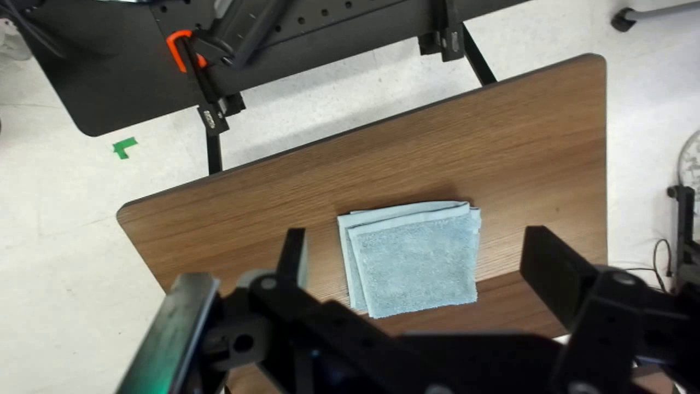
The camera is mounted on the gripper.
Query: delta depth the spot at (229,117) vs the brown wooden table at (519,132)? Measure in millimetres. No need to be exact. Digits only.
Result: 652
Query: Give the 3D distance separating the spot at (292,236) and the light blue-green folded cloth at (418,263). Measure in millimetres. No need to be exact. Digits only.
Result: 439
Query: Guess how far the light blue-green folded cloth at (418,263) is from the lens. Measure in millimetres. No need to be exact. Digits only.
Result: 564
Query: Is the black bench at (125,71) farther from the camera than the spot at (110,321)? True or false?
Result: false
